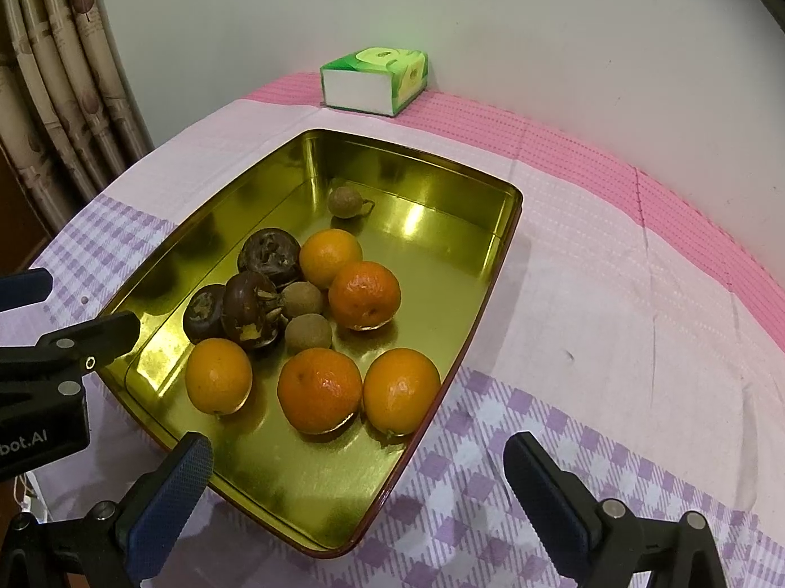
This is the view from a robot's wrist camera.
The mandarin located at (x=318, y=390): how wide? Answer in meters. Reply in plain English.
For the mandarin located at (x=318, y=390), the width is 0.038 m.
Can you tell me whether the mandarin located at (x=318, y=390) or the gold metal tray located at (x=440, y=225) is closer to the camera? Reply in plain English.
Of the mandarin located at (x=318, y=390) and the gold metal tray located at (x=440, y=225), the one in front from the camera's view is the mandarin.
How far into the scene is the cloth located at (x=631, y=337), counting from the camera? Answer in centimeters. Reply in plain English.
From the lens, the cloth located at (x=631, y=337) is about 18.8 cm away.
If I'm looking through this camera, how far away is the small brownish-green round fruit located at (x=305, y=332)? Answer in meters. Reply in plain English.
The z-distance from the camera to the small brownish-green round fruit located at (x=305, y=332) is 0.178 m.
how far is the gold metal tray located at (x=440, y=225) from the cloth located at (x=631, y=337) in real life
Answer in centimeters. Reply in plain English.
Measured point to point, the cloth located at (x=631, y=337) and the gold metal tray located at (x=440, y=225) are 16.4 cm apart.
